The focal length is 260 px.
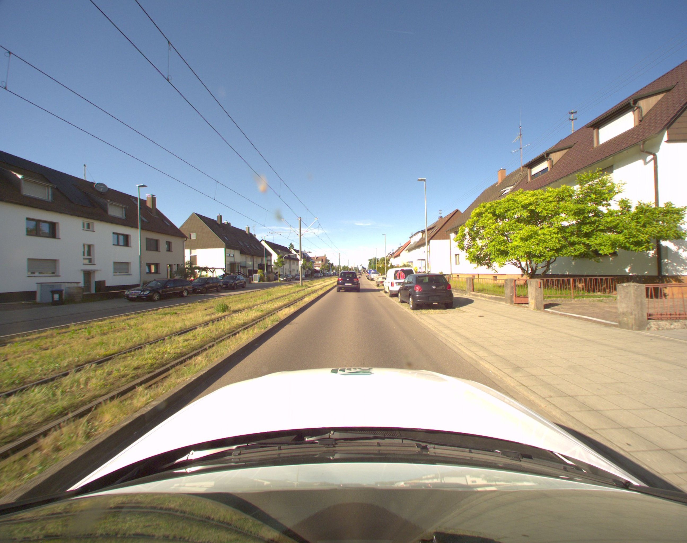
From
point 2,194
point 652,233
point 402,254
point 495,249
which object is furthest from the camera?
point 402,254

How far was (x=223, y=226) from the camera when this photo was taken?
54.4 meters

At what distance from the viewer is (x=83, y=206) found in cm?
2262

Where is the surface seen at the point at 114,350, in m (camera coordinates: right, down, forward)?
(-4.84, 1.63, 5.31)

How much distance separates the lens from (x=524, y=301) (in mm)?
9807

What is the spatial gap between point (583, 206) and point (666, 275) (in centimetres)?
466

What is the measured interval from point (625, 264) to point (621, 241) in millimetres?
4604

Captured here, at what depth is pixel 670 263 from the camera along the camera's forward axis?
9800 millimetres

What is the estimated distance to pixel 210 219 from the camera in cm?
5074

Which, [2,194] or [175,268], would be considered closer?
[2,194]

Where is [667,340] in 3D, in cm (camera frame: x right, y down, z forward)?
(585, 127, 471)

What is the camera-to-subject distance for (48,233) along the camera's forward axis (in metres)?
21.2

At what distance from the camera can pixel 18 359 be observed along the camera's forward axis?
4778 millimetres

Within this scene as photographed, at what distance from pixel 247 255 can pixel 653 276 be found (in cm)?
5572

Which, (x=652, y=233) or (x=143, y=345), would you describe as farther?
(x=652, y=233)

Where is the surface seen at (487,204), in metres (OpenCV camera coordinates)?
(7.39, -3.45, 13.70)

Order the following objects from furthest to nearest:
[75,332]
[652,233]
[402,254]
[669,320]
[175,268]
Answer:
[402,254], [175,268], [652,233], [75,332], [669,320]

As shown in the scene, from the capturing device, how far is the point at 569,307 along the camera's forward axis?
8552 millimetres

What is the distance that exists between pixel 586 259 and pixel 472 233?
6246 millimetres

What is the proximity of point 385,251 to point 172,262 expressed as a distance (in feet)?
114

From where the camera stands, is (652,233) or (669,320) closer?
(669,320)

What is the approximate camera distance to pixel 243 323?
7.79m

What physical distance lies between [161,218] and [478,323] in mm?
39747
